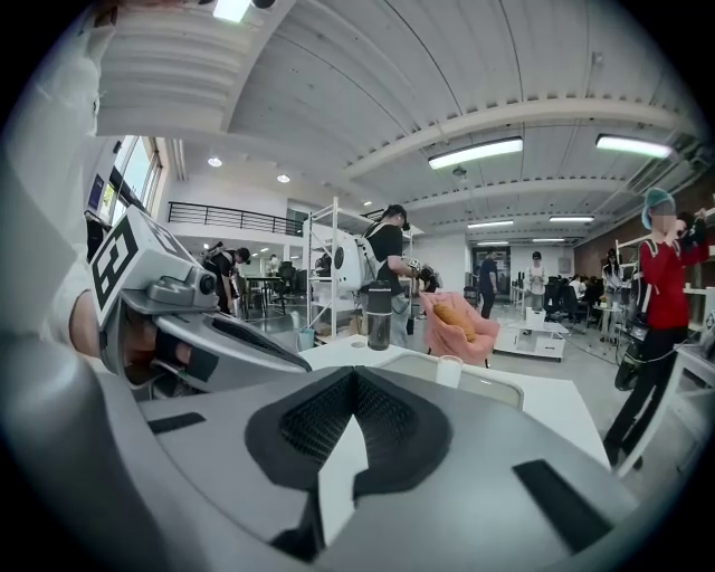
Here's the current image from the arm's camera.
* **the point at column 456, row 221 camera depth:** 4.8 meters
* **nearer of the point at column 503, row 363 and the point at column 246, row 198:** The point at column 503, row 363
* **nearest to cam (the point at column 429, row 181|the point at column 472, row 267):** The point at column 429, row 181
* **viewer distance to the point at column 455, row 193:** 3.1 meters
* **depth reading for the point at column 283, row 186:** 6.9 meters
